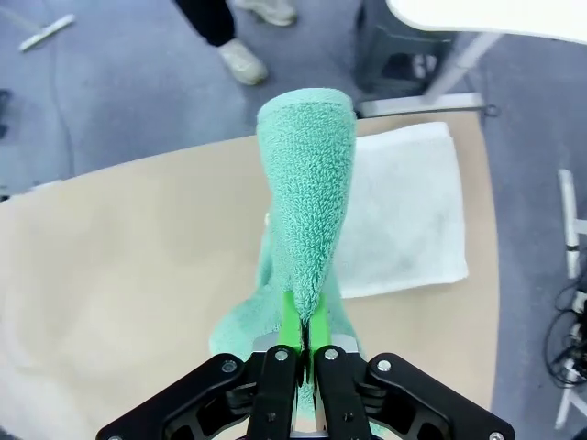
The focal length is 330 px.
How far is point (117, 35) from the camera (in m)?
1.310
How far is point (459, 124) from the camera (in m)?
0.377
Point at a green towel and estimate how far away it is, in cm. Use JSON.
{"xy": [306, 126], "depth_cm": 13.2}
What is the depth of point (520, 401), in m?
1.229
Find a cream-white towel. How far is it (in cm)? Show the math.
Pixel: (402, 236)
Edge pixels: (385, 133), (406, 287)
Size in pixels = √((406 - 385)² + (287 - 133)²) = 155 px
True size ≈ 18.8 cm
Depth = focal length · true size / size in pixels = 330 · 18.8 / 155 = 40.0 cm
